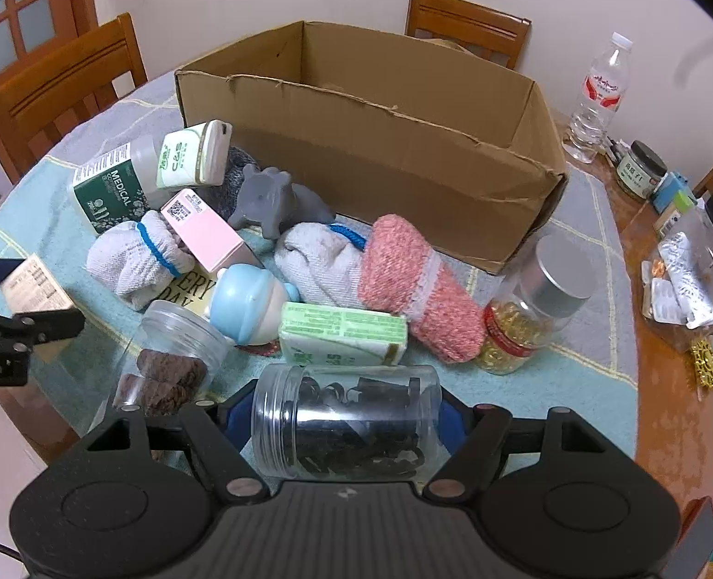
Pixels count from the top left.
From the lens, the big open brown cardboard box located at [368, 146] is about 21 cm away.
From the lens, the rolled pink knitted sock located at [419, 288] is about 17 cm away.
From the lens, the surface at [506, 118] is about 34 cm away.
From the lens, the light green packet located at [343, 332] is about 17 cm away.
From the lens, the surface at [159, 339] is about 16 cm away.
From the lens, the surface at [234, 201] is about 23 cm away.
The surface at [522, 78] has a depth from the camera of 29 cm.
